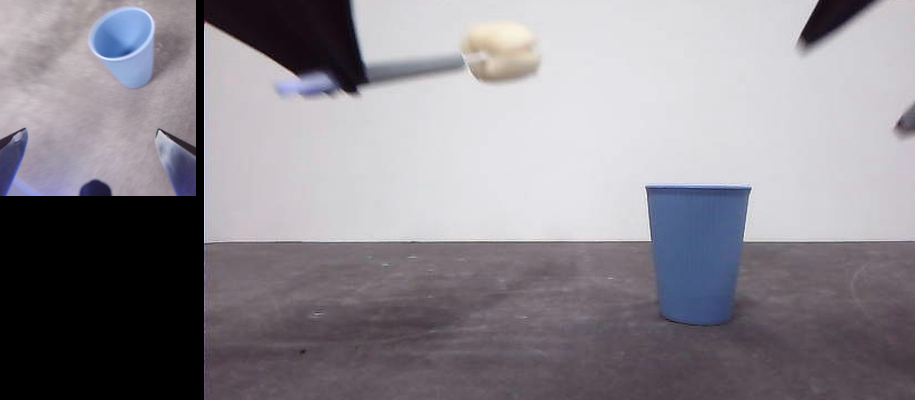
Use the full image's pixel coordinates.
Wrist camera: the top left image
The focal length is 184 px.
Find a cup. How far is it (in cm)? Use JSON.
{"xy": [124, 45], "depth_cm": 29.8}
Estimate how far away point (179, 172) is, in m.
0.10
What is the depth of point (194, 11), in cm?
32.4
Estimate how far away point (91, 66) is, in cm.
36.6
